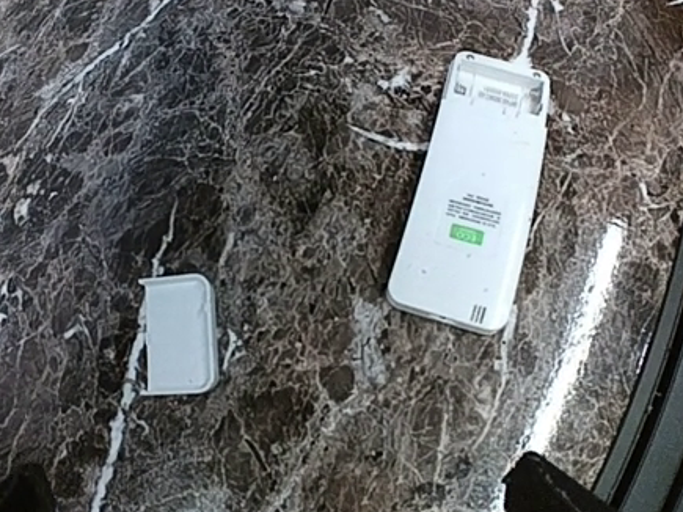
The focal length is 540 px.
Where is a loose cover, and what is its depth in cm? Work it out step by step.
Location: (179, 333)
Opposite edges: (177, 275), (180, 395)
Size in the image = sqrt((180 - 177)^2 + (395 - 275)^2) = 120 px
Physical size: about 5.6 cm
Depth = focal length * physical size / size in the image = 540 * 5.6 / 120 = 25.2 cm
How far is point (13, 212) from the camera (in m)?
0.293
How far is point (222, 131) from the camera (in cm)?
28.4
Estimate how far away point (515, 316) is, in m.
0.222
